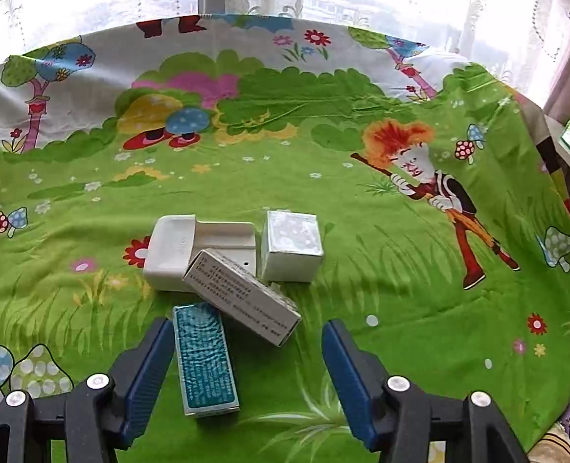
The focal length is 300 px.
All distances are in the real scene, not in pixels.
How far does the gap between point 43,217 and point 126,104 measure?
7.28 inches

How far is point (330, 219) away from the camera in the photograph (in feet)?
0.928

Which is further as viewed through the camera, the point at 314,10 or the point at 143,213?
the point at 314,10

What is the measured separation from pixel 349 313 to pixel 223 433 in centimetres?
12.5

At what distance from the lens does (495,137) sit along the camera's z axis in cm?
33.9

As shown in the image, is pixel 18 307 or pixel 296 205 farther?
pixel 296 205

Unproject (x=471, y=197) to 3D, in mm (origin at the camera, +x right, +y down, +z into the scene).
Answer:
(250, -46, 344)

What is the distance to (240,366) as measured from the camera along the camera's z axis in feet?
0.601

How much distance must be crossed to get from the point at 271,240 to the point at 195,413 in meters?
0.124

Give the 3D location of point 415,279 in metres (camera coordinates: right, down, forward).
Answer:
(0.117, 0.041, 0.249)

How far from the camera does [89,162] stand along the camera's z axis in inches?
11.74

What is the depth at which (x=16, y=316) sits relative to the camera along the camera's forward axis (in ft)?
0.529

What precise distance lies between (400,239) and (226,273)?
18.3cm

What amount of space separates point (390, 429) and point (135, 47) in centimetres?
48.9

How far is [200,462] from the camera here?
0.137 meters

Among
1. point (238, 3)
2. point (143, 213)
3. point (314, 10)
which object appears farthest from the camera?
point (314, 10)

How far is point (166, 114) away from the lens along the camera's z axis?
34.7cm

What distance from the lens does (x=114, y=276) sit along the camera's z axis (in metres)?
0.212

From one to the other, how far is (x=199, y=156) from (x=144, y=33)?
23.7cm

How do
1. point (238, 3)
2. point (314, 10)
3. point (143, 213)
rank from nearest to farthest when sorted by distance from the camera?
1. point (143, 213)
2. point (238, 3)
3. point (314, 10)

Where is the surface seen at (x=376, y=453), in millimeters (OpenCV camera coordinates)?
(66, 143, 152)

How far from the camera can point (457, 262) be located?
0.271 m

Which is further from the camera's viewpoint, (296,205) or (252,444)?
(296,205)
